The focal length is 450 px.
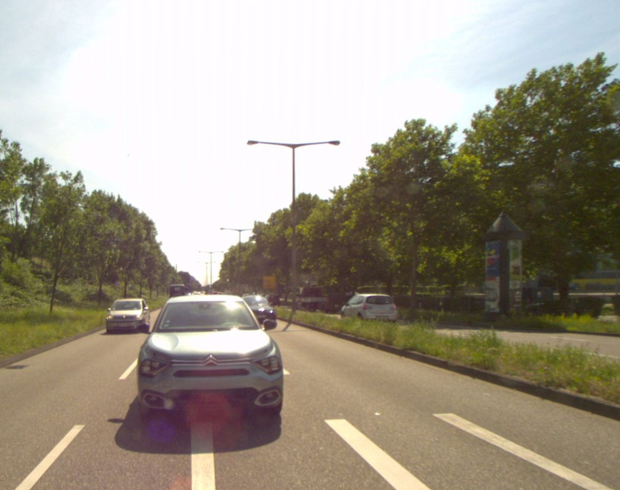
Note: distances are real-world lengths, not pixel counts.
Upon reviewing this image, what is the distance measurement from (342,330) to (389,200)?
54.2 ft

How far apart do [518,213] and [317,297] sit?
15408 millimetres

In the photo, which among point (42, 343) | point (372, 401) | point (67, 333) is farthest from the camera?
point (67, 333)

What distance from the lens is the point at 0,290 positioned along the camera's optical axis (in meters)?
21.9

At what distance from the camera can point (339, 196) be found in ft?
149

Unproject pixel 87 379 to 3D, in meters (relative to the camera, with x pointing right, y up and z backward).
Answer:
(-4.50, -2.71, -8.19)

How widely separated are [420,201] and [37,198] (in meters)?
31.6

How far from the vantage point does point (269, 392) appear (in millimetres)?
4920

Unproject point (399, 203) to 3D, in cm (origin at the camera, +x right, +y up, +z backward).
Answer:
(493, 237, -3069)

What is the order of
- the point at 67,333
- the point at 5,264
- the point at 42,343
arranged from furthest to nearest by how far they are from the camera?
1. the point at 5,264
2. the point at 67,333
3. the point at 42,343

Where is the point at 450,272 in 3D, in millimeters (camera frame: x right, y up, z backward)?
(11954, -2775, -46299)

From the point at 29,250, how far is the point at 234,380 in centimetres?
3743

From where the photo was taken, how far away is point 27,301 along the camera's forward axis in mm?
24528

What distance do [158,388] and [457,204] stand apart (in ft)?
92.6

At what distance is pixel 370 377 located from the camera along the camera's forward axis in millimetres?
8940

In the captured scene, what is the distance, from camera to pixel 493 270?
81.1ft

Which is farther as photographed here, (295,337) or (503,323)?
(503,323)

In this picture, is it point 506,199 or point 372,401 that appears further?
point 506,199

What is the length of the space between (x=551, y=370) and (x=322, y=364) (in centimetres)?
428

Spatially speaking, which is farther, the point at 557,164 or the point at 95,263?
the point at 557,164

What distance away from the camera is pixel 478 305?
39269mm

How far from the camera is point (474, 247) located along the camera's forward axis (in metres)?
35.4

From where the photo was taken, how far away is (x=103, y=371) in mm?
9032
